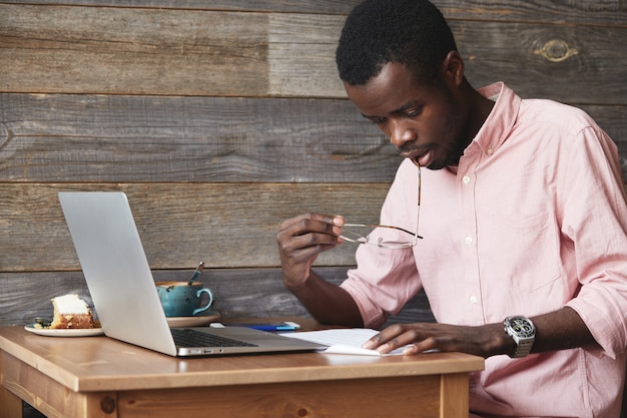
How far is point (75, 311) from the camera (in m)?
2.489
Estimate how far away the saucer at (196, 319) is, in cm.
256.1
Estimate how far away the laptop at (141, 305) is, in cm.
225.6
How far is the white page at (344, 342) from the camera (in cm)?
232.2
